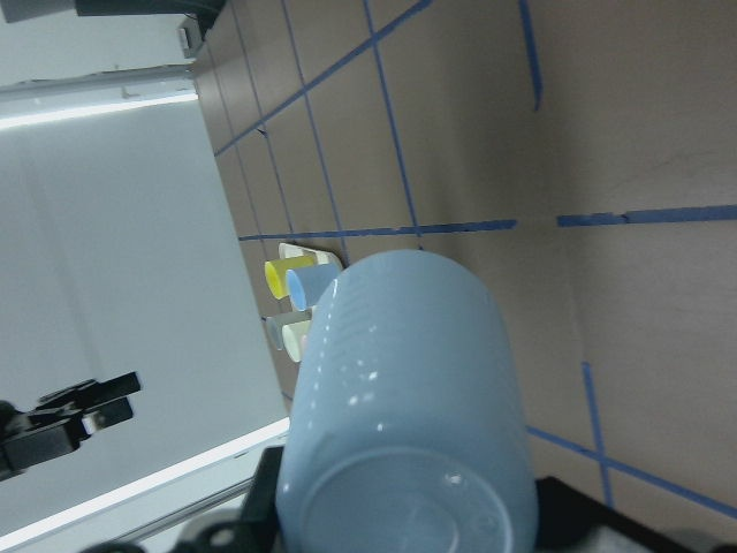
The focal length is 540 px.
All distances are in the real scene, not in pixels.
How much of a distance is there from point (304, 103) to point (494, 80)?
18.14 inches

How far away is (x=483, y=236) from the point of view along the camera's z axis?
0.589 m

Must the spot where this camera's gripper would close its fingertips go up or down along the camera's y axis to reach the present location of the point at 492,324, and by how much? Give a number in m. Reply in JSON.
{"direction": "up", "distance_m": 0.045}

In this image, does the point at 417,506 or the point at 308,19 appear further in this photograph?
the point at 308,19

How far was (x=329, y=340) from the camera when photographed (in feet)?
0.462

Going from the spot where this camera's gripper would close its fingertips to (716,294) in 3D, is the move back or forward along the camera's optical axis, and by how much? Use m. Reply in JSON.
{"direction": "forward", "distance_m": 0.221}

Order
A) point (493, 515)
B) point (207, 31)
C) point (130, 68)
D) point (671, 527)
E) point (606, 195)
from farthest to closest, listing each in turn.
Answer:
point (130, 68)
point (207, 31)
point (671, 527)
point (606, 195)
point (493, 515)

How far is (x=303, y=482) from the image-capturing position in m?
0.110

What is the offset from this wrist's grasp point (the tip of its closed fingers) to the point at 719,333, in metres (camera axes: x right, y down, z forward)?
(0.241, -0.016, 0.227)

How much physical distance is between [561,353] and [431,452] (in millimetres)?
466

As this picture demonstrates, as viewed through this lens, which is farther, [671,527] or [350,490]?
[671,527]

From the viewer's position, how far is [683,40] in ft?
1.160

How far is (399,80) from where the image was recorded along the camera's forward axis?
64.3 centimetres

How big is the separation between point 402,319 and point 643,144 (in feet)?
1.136

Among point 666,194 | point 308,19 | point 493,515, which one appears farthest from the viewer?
point 308,19

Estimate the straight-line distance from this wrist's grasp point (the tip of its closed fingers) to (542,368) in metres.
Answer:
0.439

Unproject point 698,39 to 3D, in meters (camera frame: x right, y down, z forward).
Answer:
(0.213, -0.154, 0.345)

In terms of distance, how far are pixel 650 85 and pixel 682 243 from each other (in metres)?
0.117

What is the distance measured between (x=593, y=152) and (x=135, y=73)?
50.98 inches

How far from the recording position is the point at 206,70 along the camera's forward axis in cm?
135.9

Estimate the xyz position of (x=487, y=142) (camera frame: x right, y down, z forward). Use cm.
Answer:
(11.8, -13.6, 54.2)

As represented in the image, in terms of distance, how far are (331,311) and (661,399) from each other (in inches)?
15.65

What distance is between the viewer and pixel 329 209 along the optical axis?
0.927m

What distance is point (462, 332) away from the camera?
0.433 feet

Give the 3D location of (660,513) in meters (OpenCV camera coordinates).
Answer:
(0.261, 0.213, 0.480)

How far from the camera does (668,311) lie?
0.419m

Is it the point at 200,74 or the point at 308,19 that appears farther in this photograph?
the point at 200,74
